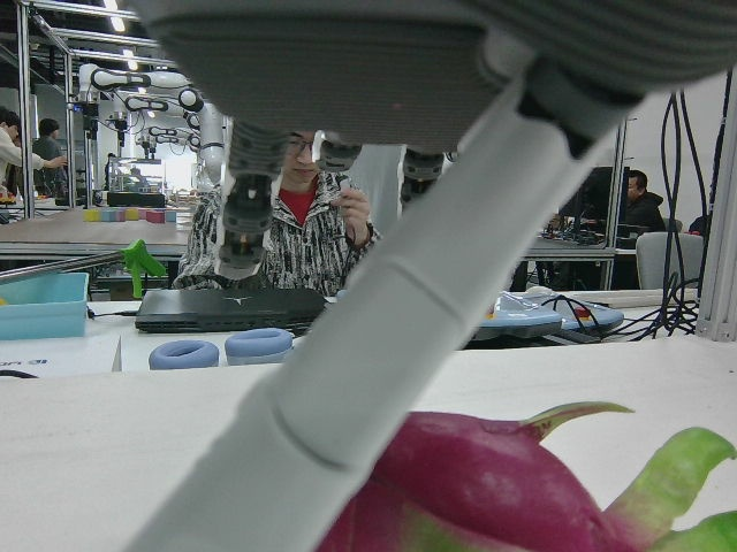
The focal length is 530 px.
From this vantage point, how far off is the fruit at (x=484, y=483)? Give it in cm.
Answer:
15.4 cm
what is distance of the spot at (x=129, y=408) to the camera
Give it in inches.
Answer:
16.8 in
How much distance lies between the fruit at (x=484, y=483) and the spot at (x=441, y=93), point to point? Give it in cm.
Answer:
11.5 cm
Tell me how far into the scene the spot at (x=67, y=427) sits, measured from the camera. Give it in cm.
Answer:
39.2 cm
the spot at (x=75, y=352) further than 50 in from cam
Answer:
no
